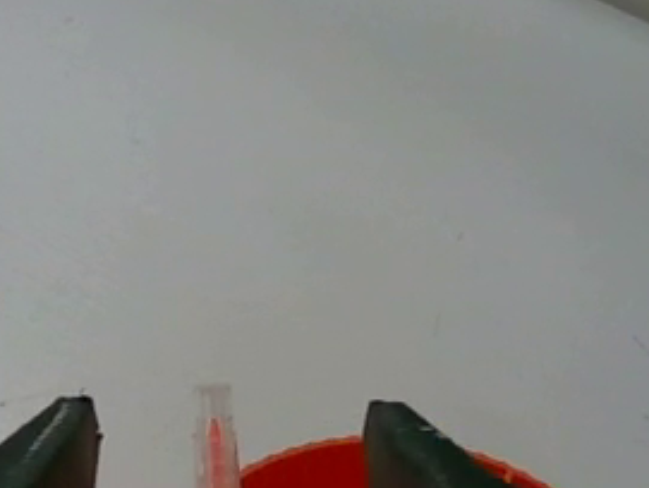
Where along the depth axis is the spot at (616, 450), counting from the camera?
[A] 1482 mm [B] 748 mm [C] 378 mm
Answer: C
What distance separates the spot at (544, 312) from the camera?
[A] 267 mm [B] 414 mm
Answer: B
I wonder if the spot at (180, 8) is further away from the camera than the spot at (262, 431).
[A] No [B] Yes
Answer: B
What distance is there between the spot at (180, 8) and the spot at (68, 362)?
[A] 340 mm [B] 218 mm [C] 532 mm [D] 139 mm
Answer: B
More than 270 mm between the camera and the spot at (283, 302)?
[A] Yes [B] No
Answer: A
